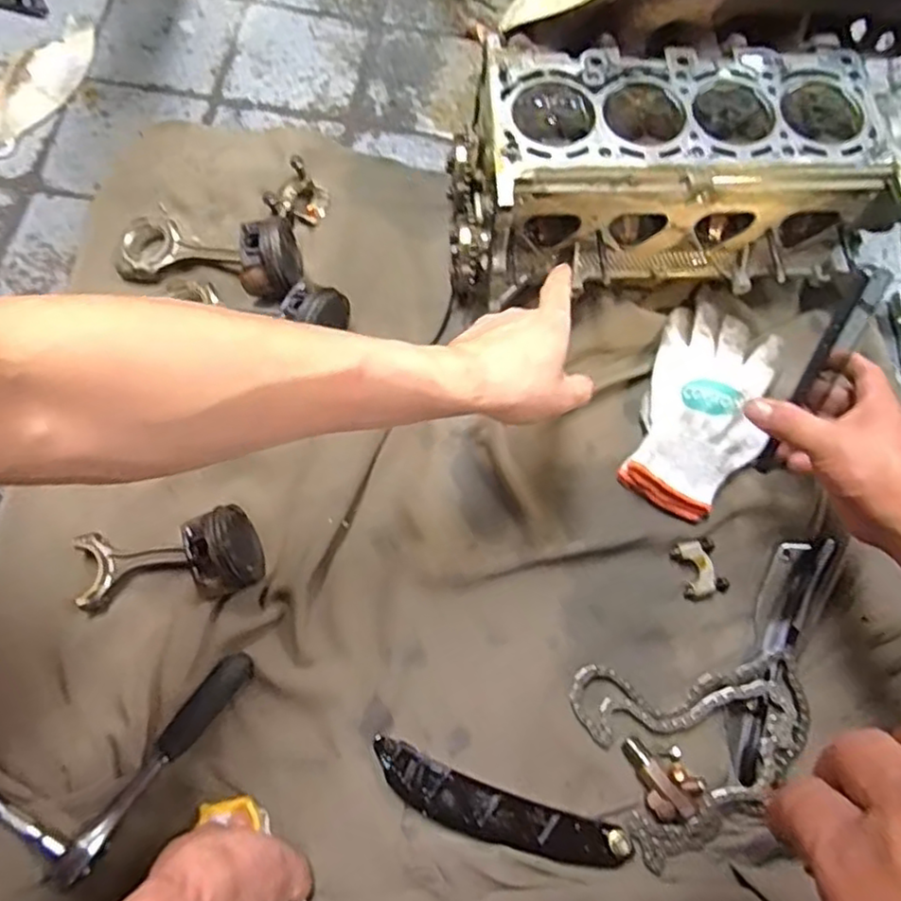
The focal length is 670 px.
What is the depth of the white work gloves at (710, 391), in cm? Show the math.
Edge pixels: (738, 310), (672, 515)
Physical size: about 20.0 cm
Size in pixels = sqrt((738 - 672)^2 + (515 - 310)^2) = 215 px
Distance from the camera = focal length * physical size / size in pixels = 670 * 20.0 / 215 = 62.3 cm
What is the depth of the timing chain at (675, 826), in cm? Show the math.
Edge pixels: (571, 708), (809, 708)
Physical size: about 19.7 cm
Size in pixels = 809 - 571 = 238 px
Distance from the camera = focal length * physical size / size in pixels = 670 * 19.7 / 238 = 55.5 cm
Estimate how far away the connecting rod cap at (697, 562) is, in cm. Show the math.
Edge pixels: (688, 540), (709, 598)
Physical size: about 5.5 cm
Size in pixels = sqrt((709 - 688)^2 + (598 - 540)^2) = 62 px
Distance from the camera = focal length * physical size / size in pixels = 670 * 5.5 / 62 = 59.4 cm
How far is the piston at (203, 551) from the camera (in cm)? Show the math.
Edge pixels: (75, 600), (265, 560)
Physical size: about 16.2 cm
Size in pixels = sqrt((265 - 75)^2 + (600 - 560)^2) = 194 px
Distance from the camera = focal length * physical size / size in pixels = 670 * 16.2 / 194 = 55.9 cm
